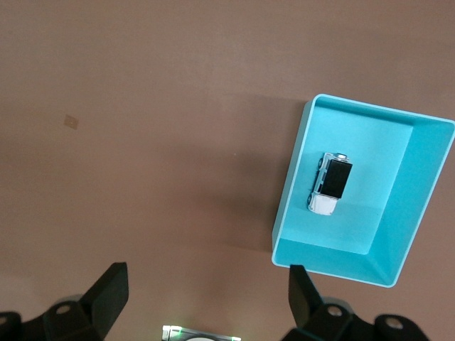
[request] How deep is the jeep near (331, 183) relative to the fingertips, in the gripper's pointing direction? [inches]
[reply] 14.3 in along the approach axis.
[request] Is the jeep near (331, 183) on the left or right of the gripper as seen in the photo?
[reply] Right, I think.
